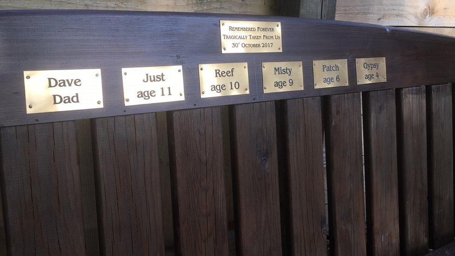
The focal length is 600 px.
Q1. Tell me the distance between the camera and the vertical wooden slat @ (382,172). Round it.
A1. Approx. 107 centimetres.

Q2. How long would a straight line from the wooden plank @ (440,165) to the brass plaque @ (63,90) be? Round it.
A2. Approx. 74 centimetres.

Q3. Which of pixel (236,40) or the wooden plank @ (440,165) is the shorter distance from the camera?
A3. Pixel (236,40).

Q4. Between pixel (341,77) and the brass plaque @ (63,90), which is further from where the shot was taken?
A4. Pixel (341,77).

Q5. For this image, determine the depth of pixel (263,199). Round it.
A5. Approx. 94 centimetres.

Q6. how far away is pixel (140,188) from the camera in this shot
Round it.
A6. Approx. 84 centimetres.

